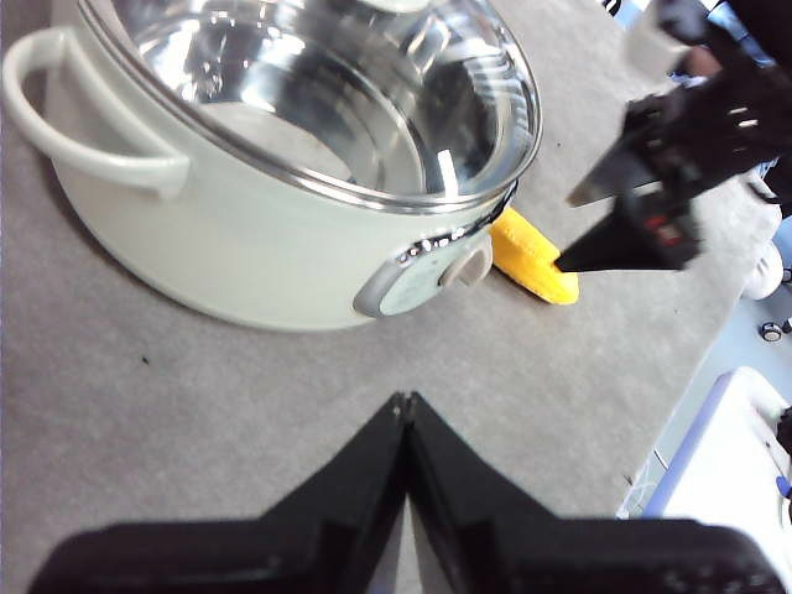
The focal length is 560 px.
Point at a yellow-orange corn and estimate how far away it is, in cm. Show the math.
Location: (532, 261)
Edge pixels: (516, 284), (551, 244)
Size in pixels = √((551 - 516)² + (284 - 244)²) = 53 px
Real size ≈ 4.2 cm
Distance from the camera = focal length × real size / size in pixels = 560 × 4.2 / 53 = 44.4 cm
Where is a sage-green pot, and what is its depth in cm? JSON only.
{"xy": [236, 236], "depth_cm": 23.9}
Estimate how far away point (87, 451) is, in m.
0.26
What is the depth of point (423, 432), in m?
0.11
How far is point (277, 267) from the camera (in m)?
0.25
